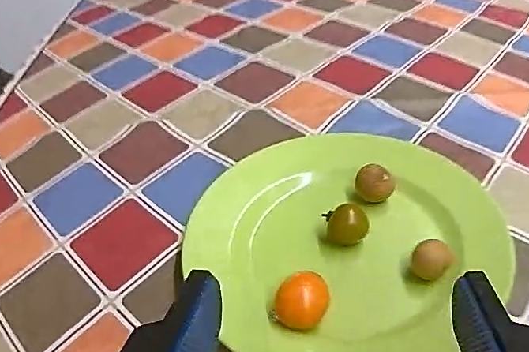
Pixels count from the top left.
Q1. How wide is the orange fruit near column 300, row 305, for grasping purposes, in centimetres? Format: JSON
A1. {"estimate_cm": 3.0}

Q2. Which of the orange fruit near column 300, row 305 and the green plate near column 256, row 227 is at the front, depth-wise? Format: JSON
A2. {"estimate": "orange fruit"}

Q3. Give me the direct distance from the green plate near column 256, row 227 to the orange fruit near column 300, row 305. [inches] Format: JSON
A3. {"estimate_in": 3.5}

